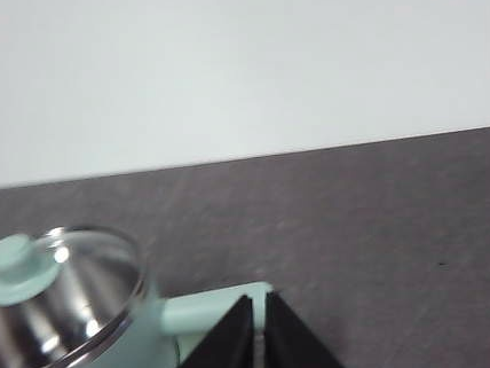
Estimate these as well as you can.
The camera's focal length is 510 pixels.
### The gripper needs to line up with the lid; what side-to-side move does that take? Answer in cm. Reply in plain English.
Should be 15.1 cm left.

### What's the range from the camera to the lid? Answer in cm. Reply in plain English.
The camera is 36.6 cm from the lid.

